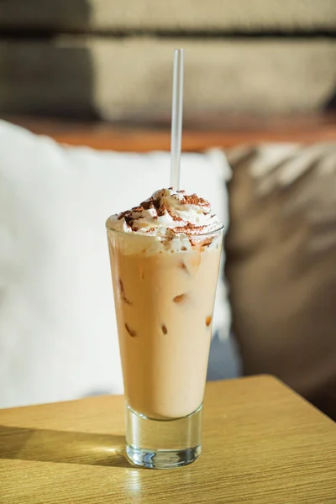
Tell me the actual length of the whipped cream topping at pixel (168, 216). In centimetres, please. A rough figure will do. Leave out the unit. 7
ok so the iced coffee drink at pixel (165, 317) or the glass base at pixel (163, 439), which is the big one iced coffee drink
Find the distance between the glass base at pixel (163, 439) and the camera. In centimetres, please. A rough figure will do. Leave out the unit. 65
